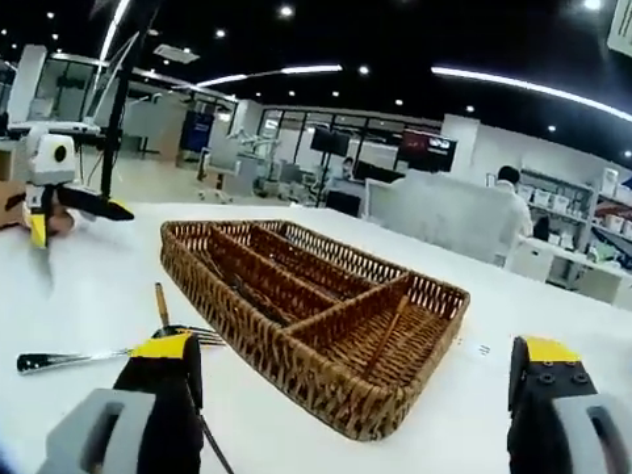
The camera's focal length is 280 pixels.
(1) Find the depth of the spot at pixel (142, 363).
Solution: 7.9cm
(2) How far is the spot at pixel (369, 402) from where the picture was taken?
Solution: 14.0cm
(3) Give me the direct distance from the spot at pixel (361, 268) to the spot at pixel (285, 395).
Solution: 24.3cm
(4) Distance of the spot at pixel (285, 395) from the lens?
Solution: 17.9cm
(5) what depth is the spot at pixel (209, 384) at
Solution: 17.2cm
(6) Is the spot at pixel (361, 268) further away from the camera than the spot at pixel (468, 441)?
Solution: Yes
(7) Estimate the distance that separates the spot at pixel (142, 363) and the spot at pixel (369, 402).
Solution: 12.2cm
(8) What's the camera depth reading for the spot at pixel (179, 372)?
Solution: 8.3cm
